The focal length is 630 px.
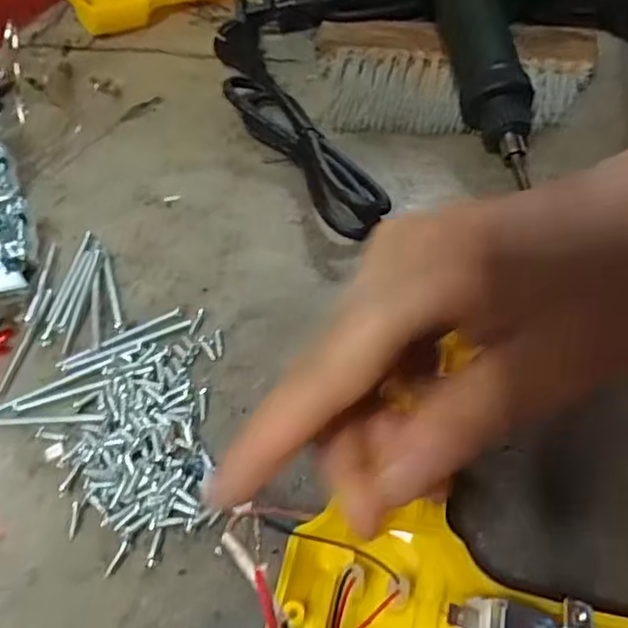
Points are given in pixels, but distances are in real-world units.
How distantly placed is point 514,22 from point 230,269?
28.9 cm

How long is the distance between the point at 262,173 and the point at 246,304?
10.8 cm

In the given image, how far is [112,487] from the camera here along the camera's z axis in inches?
10.00

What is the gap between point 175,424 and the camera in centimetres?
27.2

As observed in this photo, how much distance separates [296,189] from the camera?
1.231 ft

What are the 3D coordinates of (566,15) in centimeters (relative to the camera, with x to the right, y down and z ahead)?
(18.8, -22.4, 45.7)

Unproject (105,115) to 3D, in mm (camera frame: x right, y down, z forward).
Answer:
(-145, -140, 434)

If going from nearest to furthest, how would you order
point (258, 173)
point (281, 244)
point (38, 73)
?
1. point (281, 244)
2. point (258, 173)
3. point (38, 73)

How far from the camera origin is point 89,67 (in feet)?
1.582

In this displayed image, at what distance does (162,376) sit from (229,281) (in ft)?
0.217

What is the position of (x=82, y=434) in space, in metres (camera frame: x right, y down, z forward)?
(-0.099, 0.051, 0.272)

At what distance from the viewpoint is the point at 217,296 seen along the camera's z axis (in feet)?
1.061

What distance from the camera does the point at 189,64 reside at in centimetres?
48.1

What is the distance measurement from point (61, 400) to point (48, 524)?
0.182ft

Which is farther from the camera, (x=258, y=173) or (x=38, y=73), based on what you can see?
(x=38, y=73)

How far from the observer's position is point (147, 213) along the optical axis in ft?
1.202

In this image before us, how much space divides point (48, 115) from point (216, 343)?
0.785ft

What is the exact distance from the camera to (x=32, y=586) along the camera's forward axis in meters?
0.237

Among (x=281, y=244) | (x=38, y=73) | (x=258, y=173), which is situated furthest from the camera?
(x=38, y=73)

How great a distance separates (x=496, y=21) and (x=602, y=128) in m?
0.118

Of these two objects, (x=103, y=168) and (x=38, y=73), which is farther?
(x=38, y=73)

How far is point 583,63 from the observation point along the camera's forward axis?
0.417 m
